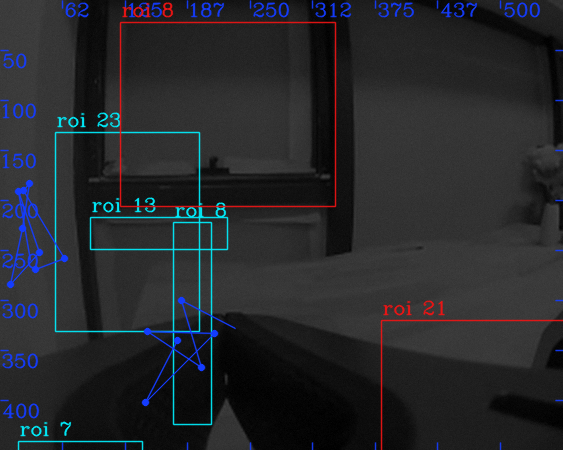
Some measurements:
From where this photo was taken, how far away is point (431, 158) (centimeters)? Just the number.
130.3
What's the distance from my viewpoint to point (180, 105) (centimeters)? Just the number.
94.5
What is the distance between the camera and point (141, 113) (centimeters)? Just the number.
90.8
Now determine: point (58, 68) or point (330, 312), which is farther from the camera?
point (58, 68)
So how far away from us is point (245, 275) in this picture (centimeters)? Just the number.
65.6
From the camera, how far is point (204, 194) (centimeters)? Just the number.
97.3
